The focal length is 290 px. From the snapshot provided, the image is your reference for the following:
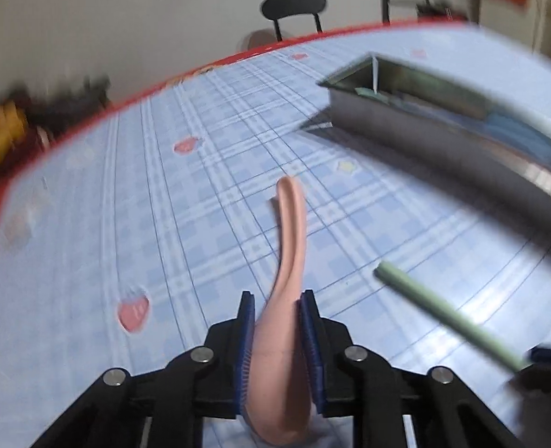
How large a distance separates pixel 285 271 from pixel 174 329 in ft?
0.23

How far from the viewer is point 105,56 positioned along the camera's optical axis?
31.51 inches

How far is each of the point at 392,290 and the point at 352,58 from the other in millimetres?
332

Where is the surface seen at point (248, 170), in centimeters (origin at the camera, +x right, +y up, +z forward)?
(-2.1, 4.1, 21.6)

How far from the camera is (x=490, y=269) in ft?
0.44

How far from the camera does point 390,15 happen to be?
1.14 meters

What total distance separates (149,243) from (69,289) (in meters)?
0.08

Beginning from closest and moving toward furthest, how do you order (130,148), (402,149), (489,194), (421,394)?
(421,394)
(489,194)
(402,149)
(130,148)

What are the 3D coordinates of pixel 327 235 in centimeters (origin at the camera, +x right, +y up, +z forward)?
(3.1, -0.7, 16.8)

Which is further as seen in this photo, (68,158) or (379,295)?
(68,158)

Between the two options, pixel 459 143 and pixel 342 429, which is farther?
pixel 459 143

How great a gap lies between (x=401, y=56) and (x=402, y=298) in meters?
0.36

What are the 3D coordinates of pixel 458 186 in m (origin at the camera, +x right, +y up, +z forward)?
(0.131, 0.028, 0.174)

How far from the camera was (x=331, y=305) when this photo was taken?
0.14 m

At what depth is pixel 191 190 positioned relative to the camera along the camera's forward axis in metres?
0.21

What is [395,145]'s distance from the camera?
0.20m

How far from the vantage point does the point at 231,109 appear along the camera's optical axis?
0.28 meters

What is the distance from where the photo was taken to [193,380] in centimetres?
6.6

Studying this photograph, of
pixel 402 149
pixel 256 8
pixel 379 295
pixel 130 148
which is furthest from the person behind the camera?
pixel 256 8

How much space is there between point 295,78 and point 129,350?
32.1 centimetres

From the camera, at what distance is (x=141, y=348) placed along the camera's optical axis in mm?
140

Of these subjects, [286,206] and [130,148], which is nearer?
[286,206]

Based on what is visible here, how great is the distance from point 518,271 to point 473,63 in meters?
0.37
